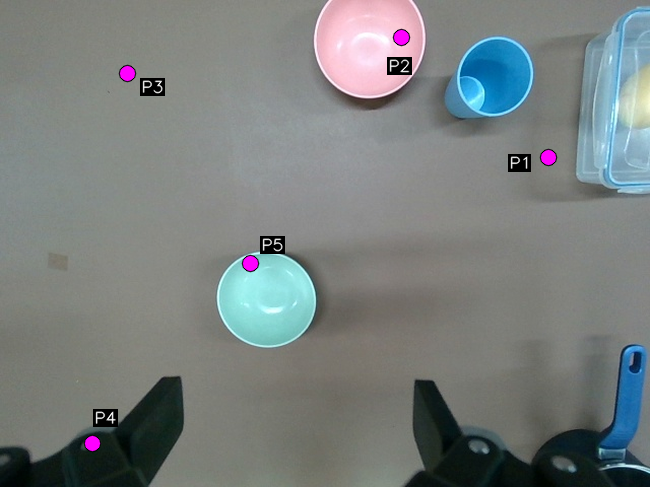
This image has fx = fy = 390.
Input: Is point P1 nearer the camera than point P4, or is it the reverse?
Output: point P4
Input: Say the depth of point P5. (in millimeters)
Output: 553
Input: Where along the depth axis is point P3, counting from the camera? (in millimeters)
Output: 536
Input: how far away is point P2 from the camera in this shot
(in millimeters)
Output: 491
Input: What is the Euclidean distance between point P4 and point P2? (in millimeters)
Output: 523
